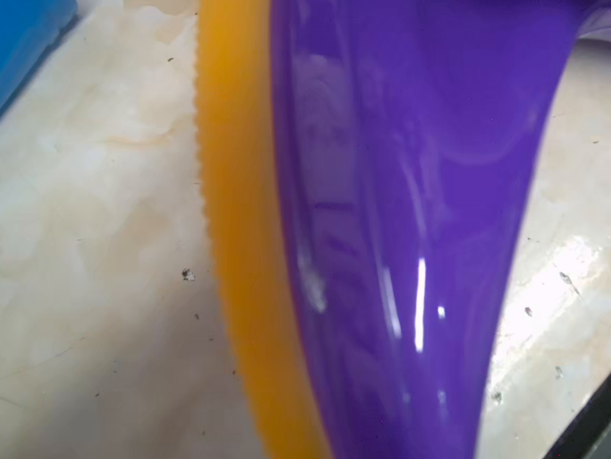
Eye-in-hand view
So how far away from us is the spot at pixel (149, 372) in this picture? I'd say 5.2 inches.
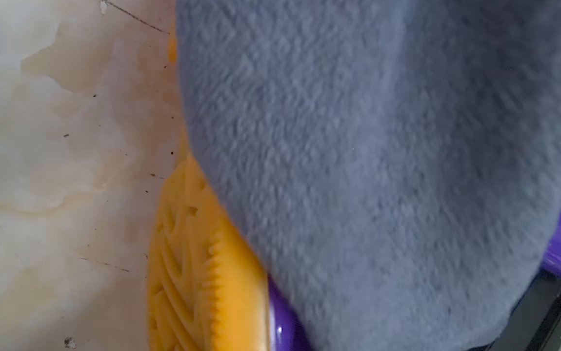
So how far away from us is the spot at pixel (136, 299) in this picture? I'd say 4.9 inches.
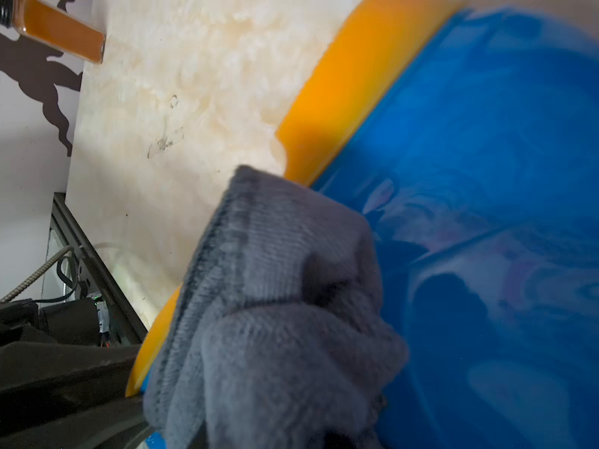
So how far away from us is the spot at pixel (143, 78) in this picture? I'd say 10.4 inches.
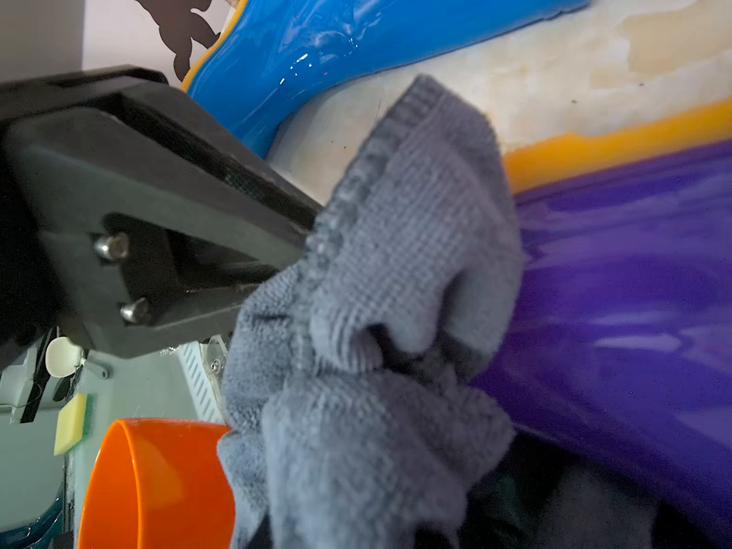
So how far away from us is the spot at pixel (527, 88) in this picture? I'd say 5.9 inches.
